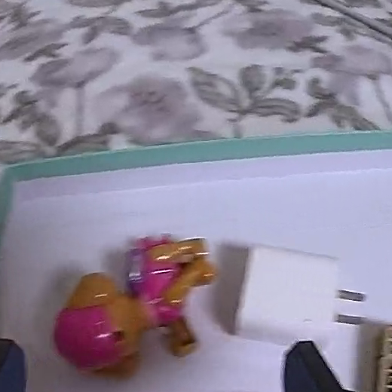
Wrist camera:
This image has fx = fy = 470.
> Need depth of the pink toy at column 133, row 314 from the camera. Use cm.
About 19.2 cm
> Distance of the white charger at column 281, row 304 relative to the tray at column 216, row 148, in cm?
About 9.7 cm
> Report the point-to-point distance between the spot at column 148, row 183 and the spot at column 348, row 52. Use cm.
About 19.8 cm
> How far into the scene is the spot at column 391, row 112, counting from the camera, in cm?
About 30.1 cm
